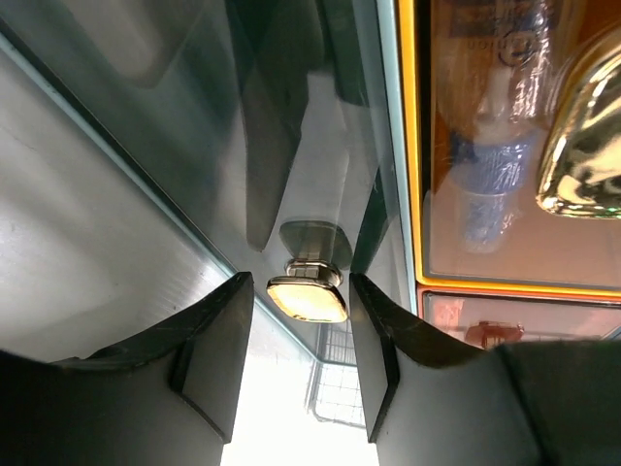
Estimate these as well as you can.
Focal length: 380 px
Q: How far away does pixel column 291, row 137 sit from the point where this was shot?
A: Depth: 8.9 centimetres.
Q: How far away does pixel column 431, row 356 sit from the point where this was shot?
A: Depth: 6.6 centimetres.
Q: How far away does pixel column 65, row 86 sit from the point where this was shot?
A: Depth: 8.4 centimetres.
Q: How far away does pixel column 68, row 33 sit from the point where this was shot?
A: Depth: 7.3 centimetres.
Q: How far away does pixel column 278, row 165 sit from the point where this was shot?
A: Depth: 9.8 centimetres.
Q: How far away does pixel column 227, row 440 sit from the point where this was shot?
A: Depth: 10.8 centimetres.
